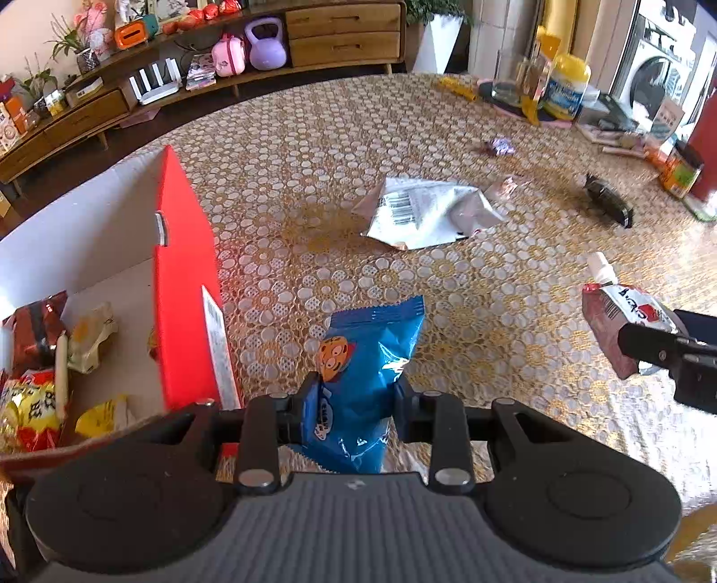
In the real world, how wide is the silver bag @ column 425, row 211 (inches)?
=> 2.2 in.
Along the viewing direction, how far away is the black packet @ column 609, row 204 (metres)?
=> 0.289 m.
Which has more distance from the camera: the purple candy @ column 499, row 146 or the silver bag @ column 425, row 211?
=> The purple candy.
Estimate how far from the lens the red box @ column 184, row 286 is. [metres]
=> 0.174 m.
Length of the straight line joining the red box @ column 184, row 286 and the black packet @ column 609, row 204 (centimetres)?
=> 41.5 cm.
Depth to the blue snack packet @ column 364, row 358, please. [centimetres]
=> 13.7 cm.
